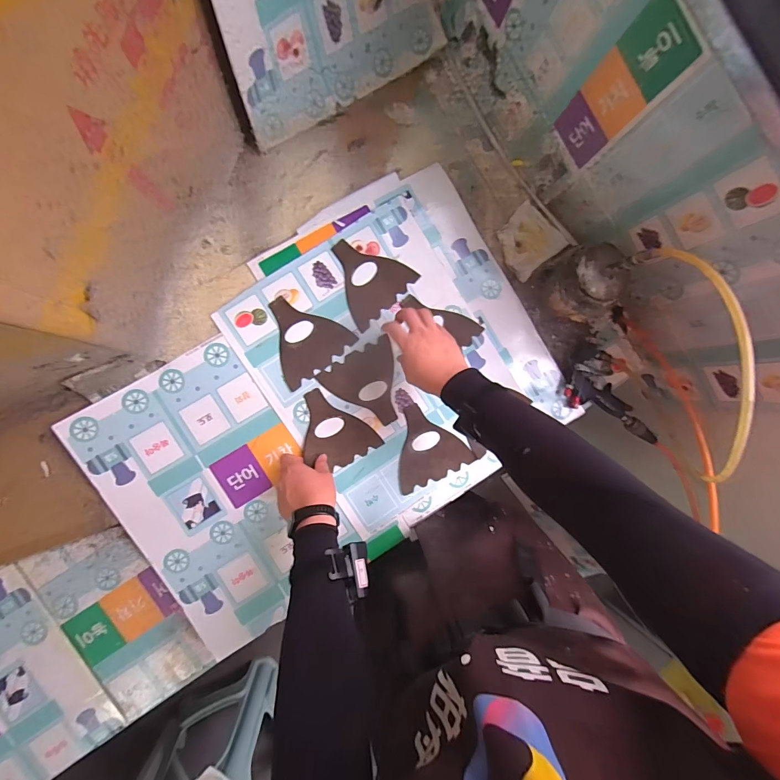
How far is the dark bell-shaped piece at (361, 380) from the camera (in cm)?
63.3
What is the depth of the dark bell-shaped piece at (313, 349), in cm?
61.3
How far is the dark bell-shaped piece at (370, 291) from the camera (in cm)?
62.7
